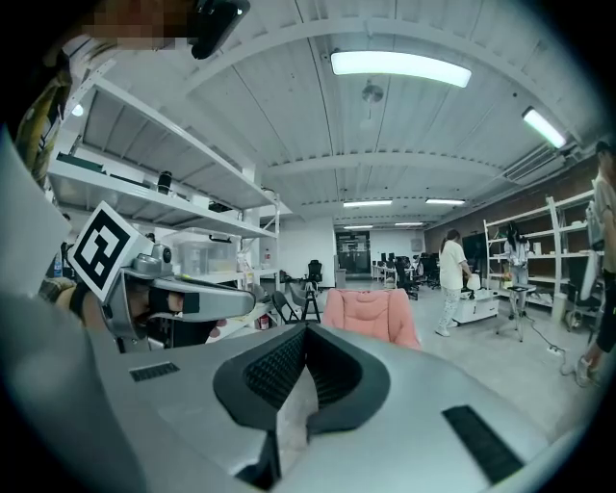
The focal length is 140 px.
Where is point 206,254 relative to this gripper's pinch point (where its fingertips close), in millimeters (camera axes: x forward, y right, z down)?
(702, -644, -26)

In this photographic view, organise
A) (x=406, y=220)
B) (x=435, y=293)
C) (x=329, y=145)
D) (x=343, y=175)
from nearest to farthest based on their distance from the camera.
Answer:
(x=329, y=145) → (x=343, y=175) → (x=435, y=293) → (x=406, y=220)

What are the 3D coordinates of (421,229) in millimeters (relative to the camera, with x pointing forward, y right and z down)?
(5115, 4675, -864)

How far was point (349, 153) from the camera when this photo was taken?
2147mm

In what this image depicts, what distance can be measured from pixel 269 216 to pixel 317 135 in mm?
3258

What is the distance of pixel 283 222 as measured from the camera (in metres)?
5.53

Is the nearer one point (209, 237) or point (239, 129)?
point (209, 237)

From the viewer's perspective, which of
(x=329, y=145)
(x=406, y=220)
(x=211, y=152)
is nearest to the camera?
(x=211, y=152)

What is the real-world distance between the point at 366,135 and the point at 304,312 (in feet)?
8.69

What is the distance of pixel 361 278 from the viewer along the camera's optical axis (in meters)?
5.69

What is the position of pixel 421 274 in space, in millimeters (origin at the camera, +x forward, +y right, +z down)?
(4176, 3826, 837)

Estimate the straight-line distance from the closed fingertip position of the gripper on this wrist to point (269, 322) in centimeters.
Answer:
204.3

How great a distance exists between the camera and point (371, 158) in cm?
208.5

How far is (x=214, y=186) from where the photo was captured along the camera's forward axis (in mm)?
1189

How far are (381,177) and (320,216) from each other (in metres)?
2.78

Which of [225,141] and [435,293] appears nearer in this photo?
[225,141]

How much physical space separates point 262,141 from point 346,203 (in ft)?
7.59

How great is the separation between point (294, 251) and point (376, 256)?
328.6 centimetres

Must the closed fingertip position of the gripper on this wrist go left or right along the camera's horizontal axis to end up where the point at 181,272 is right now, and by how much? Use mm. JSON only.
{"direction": "left", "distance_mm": 786}

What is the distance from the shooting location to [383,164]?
2.07 meters

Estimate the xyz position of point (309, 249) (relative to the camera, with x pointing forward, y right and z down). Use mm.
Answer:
(5340, 23, -16)

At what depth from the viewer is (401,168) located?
2384 millimetres

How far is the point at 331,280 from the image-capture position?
5.21 m

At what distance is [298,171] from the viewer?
7.988 feet

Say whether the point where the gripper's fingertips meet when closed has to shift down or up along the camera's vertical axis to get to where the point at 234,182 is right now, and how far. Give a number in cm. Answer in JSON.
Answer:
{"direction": "up", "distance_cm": 67.3}

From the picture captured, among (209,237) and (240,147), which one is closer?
(209,237)

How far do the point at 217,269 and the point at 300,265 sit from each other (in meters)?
4.48
